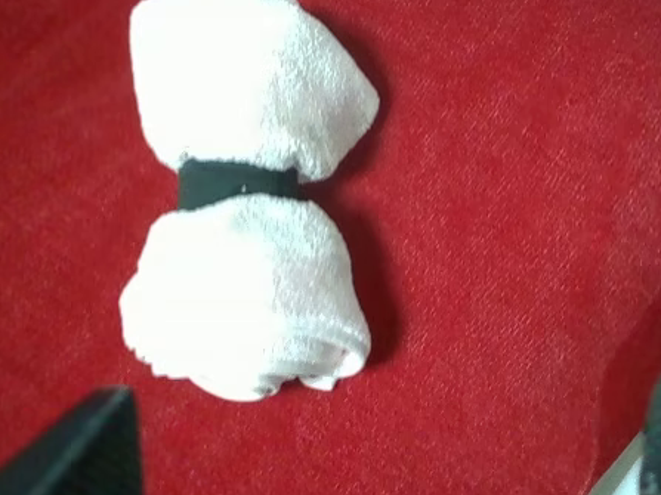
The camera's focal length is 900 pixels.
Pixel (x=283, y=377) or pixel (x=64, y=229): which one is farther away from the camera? pixel (x=64, y=229)
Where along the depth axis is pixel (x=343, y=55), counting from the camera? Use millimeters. about 422 mm
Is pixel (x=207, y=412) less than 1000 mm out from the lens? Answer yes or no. yes
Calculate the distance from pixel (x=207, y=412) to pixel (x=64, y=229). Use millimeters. about 118 mm
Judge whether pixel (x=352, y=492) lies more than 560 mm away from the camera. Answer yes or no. no
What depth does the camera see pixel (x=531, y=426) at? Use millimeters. about 425 mm
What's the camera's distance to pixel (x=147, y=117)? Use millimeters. about 403 mm
